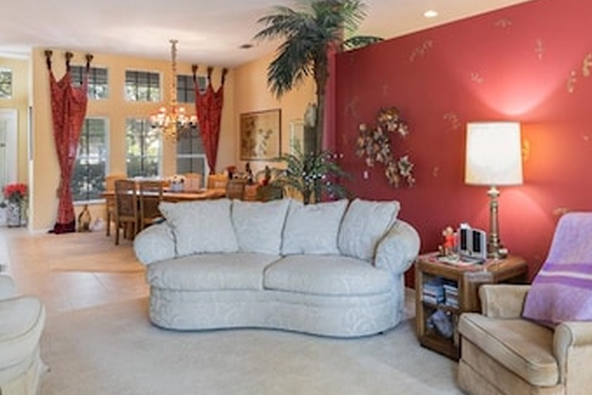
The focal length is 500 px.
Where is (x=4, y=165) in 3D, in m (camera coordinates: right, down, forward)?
(-5.03, -0.64, 9.49)

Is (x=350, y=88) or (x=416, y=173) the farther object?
(x=350, y=88)

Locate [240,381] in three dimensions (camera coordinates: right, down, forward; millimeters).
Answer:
(-291, 1020, 3020)

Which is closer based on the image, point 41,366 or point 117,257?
point 41,366

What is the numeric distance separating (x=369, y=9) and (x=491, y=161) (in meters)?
3.11

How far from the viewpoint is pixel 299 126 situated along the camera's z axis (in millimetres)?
7787

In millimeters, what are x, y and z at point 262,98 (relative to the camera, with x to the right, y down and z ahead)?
(-543, -1750, 8725)

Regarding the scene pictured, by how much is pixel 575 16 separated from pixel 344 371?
2.61 meters

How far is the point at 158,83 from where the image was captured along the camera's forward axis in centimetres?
932

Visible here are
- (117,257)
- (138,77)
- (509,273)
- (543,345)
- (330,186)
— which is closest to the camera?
(543,345)

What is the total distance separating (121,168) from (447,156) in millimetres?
6616

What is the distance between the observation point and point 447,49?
3902 millimetres

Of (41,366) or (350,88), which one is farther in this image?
(350,88)

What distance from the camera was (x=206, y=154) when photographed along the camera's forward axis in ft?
31.8

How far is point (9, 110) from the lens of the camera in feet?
30.9

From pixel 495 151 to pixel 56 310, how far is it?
374cm

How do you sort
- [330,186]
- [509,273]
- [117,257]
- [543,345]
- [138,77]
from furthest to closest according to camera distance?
1. [138,77]
2. [117,257]
3. [330,186]
4. [509,273]
5. [543,345]

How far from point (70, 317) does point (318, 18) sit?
3.31m

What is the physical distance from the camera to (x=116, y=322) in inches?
164

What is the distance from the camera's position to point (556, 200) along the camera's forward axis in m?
3.15

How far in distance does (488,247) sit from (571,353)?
141 centimetres

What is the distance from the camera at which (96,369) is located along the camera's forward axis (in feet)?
10.9

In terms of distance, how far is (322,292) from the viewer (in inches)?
141
